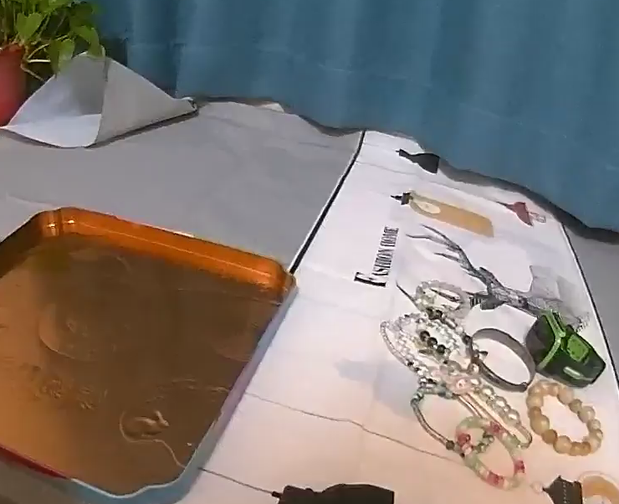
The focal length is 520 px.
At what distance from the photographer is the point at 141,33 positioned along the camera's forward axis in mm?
756

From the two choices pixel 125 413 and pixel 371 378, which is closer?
pixel 125 413

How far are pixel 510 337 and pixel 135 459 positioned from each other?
1.034ft

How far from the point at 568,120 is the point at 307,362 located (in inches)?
21.01

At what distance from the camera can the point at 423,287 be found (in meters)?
0.465

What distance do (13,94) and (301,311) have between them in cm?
57.9

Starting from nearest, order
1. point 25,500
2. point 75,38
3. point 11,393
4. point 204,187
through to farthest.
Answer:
point 25,500
point 11,393
point 204,187
point 75,38

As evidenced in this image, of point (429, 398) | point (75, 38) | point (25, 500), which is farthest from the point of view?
point (75, 38)

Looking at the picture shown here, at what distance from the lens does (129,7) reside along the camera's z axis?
0.740m

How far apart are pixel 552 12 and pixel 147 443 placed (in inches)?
27.18

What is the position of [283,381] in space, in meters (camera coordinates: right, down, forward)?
(-0.017, 0.085, 0.332)

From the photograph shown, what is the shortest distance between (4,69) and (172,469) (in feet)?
2.124

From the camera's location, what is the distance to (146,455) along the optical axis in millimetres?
260

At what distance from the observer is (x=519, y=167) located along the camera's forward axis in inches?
27.41

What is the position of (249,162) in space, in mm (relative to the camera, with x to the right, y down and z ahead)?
(-74, -116, 660)

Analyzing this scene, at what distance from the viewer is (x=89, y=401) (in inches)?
11.24

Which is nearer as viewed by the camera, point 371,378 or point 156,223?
point 371,378

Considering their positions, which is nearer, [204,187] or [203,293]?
[203,293]

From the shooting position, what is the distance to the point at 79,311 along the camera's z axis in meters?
0.357

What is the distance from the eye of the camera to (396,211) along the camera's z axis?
600mm

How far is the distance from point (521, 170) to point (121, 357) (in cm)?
60.6

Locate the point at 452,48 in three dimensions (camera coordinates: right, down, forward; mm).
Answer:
(212, -295, 682)

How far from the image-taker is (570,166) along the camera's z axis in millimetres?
653
